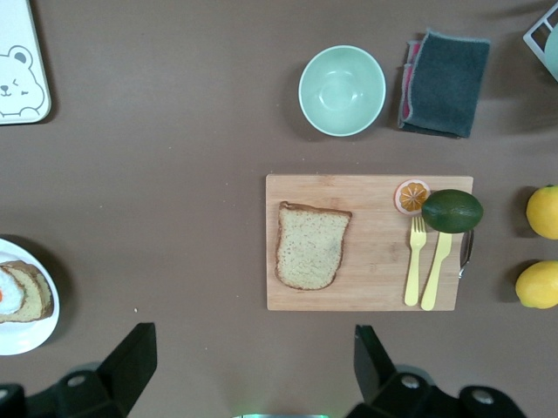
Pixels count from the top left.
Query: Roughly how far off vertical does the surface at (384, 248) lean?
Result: 89°
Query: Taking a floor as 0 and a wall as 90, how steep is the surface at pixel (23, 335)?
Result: 14°
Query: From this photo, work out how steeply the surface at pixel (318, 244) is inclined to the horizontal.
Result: 6°
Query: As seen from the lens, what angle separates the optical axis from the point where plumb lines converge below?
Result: 13°
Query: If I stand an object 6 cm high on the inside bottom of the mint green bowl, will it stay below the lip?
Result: No
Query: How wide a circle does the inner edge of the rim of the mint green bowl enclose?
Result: 11 cm
